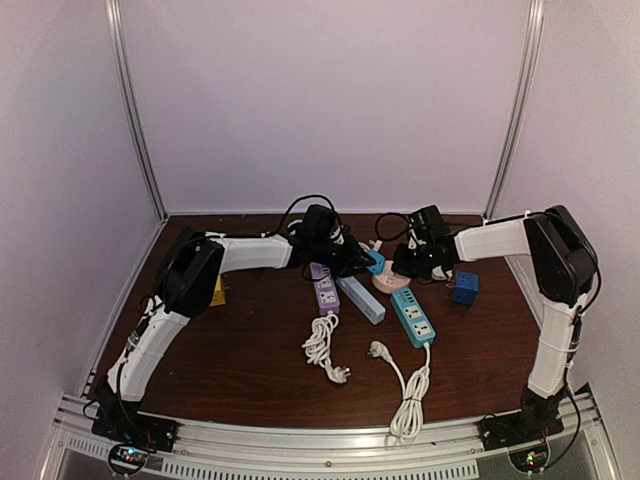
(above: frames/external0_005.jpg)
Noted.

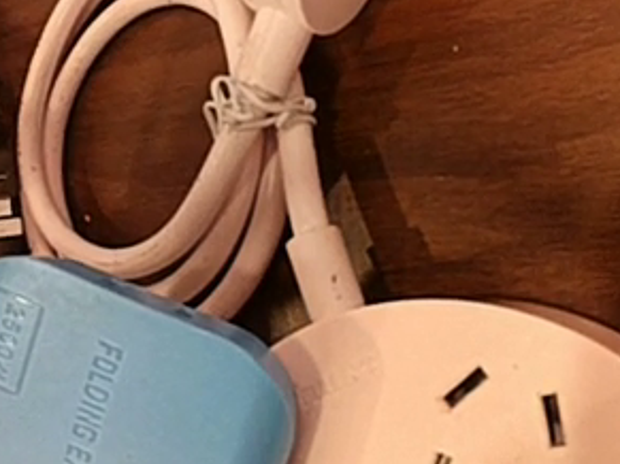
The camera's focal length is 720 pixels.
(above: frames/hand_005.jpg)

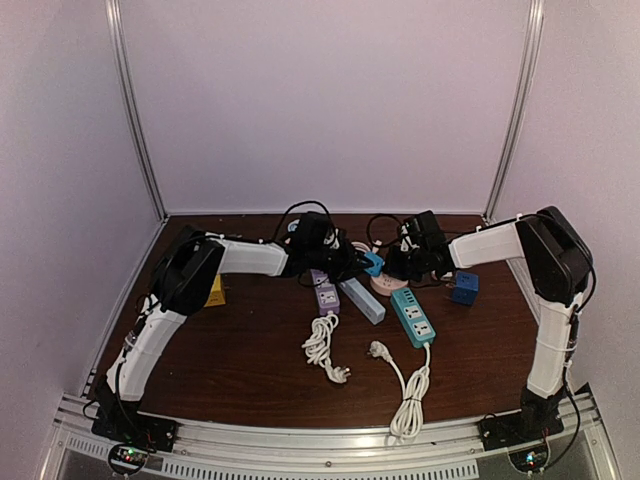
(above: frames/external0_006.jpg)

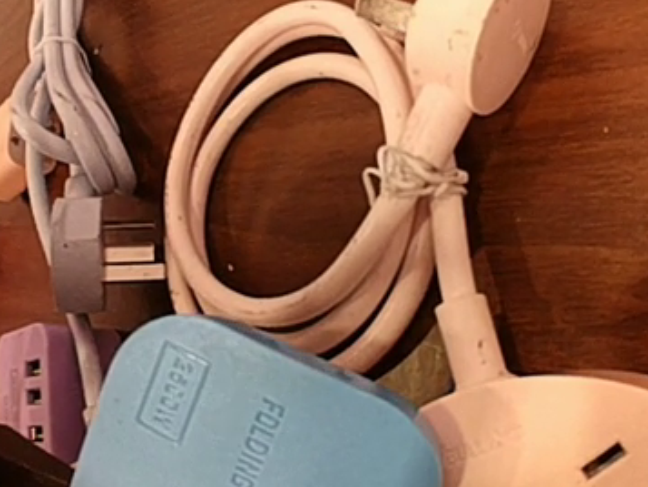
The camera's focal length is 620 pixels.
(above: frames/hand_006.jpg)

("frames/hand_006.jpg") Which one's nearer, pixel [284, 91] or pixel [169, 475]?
pixel [169, 475]
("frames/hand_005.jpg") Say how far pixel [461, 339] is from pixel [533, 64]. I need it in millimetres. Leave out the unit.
59
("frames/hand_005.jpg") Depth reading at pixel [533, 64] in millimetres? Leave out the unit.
127
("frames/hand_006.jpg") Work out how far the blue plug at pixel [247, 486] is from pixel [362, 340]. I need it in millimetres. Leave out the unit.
57
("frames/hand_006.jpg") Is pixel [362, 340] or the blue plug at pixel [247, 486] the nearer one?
blue plug at pixel [247, 486]
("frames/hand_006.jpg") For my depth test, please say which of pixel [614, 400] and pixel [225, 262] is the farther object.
pixel [225, 262]
